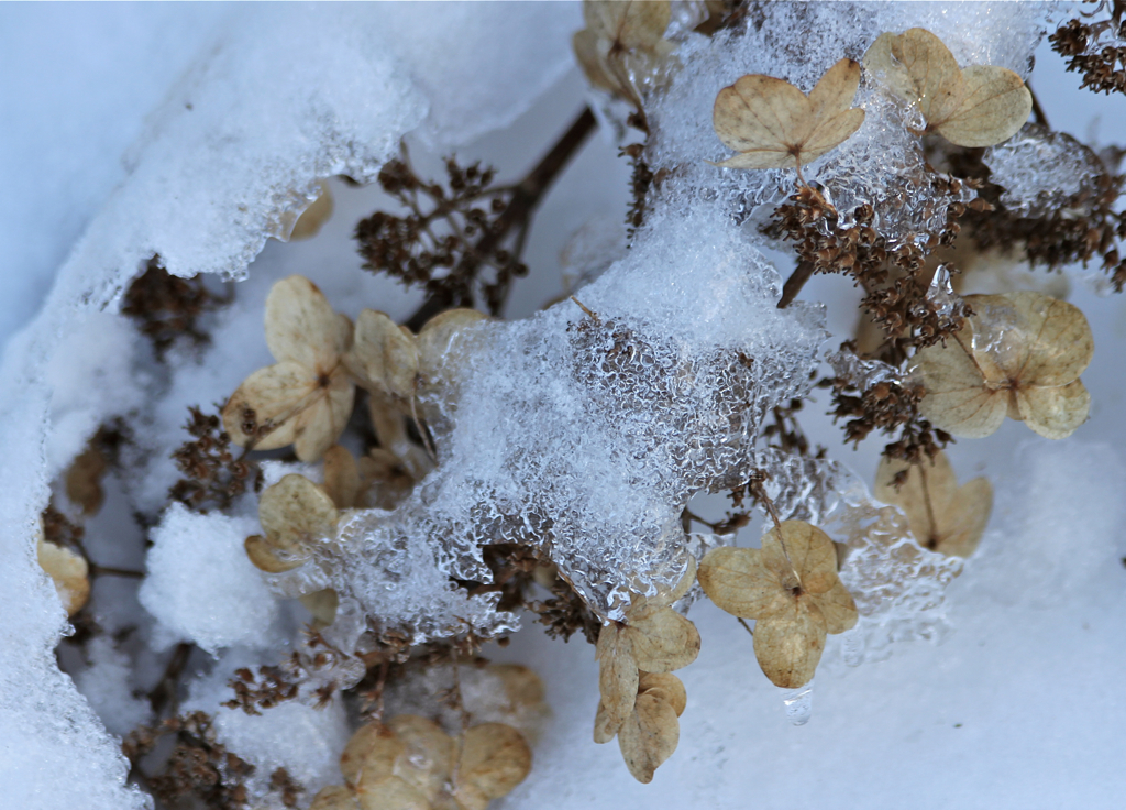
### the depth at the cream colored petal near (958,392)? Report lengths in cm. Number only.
21.8

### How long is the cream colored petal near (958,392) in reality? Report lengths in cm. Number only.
1.7

